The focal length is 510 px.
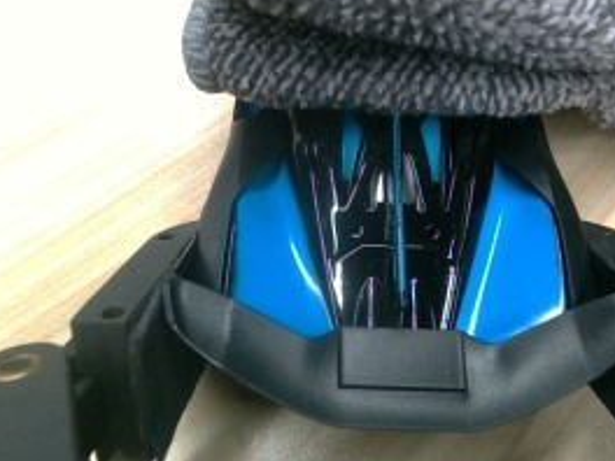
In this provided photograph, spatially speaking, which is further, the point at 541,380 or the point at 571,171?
the point at 571,171

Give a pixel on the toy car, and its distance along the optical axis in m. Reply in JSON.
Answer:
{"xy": [394, 247], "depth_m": 0.074}

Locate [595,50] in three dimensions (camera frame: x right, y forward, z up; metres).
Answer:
(0.050, 0.084, 0.031)

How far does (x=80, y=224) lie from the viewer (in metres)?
0.121

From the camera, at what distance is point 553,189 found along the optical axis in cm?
7.7

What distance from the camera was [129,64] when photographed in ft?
0.479

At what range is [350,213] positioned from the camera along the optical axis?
0.254ft

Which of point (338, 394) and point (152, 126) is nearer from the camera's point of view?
point (338, 394)

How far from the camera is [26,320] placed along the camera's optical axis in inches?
4.34

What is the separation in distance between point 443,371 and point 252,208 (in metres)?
0.037

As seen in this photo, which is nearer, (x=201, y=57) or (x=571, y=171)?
(x=201, y=57)

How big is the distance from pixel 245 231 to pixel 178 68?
3.37 inches

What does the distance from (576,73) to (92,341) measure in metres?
0.085

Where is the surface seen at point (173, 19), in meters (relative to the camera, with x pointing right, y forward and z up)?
(-0.040, 0.154, 0.064)

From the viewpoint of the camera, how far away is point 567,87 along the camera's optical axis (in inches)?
3.27

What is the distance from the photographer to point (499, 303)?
0.228ft

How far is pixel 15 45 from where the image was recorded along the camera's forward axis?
15.2 centimetres

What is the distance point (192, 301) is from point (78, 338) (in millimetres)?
14
